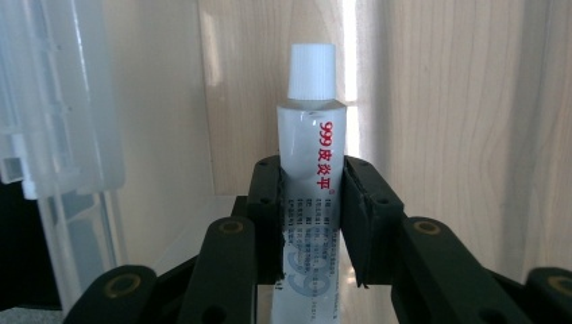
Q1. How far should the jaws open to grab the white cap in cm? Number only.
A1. 1.4

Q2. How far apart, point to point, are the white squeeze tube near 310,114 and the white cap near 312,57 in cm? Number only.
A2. 1.8

